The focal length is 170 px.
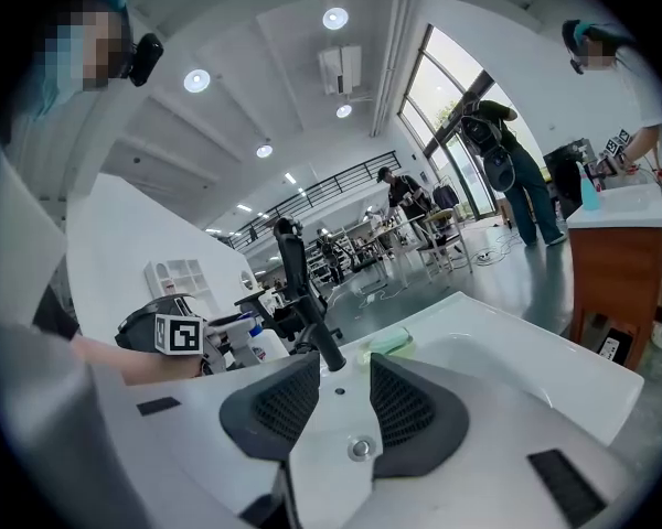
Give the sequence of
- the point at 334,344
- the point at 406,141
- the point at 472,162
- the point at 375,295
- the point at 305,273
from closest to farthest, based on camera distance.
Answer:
the point at 334,344 → the point at 305,273 → the point at 375,295 → the point at 472,162 → the point at 406,141

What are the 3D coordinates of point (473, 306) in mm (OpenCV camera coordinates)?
(316, 92, 289)

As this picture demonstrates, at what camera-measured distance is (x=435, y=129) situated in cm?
352.7

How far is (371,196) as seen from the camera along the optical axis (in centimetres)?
623.1

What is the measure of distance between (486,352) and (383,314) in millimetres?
1456

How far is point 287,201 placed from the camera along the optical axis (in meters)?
6.489

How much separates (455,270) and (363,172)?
5719 millimetres

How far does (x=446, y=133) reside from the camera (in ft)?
10.437

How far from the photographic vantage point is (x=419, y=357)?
0.253 meters

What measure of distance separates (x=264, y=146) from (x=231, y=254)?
3.524 m

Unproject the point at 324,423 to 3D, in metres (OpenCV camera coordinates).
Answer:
(-0.015, 0.268, 0.212)

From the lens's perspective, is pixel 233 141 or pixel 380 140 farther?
pixel 380 140

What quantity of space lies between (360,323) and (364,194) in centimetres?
542.7

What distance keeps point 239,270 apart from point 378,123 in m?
7.007

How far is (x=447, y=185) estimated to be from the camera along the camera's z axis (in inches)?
159.58

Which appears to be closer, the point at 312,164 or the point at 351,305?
the point at 351,305

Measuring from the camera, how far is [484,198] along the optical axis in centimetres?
310.5

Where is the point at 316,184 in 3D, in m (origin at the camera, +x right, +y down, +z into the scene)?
(-0.609, -3.159, 6.256)

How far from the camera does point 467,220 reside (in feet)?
13.087

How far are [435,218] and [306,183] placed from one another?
7023mm

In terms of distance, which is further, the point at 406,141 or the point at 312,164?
the point at 312,164

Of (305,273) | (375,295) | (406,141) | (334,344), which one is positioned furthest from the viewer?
(406,141)

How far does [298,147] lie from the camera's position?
19.283 ft
